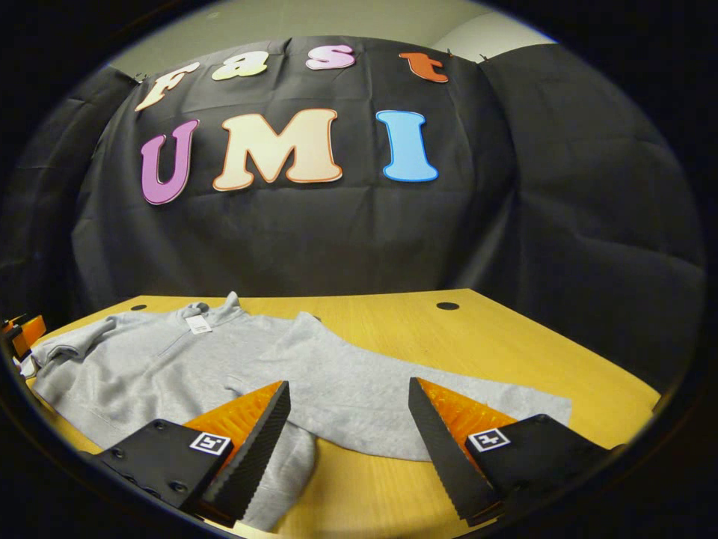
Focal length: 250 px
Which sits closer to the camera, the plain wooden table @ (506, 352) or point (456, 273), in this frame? plain wooden table @ (506, 352)
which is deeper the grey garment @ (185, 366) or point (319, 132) point (319, 132)
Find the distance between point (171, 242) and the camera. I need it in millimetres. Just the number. 586
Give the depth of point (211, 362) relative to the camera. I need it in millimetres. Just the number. 275
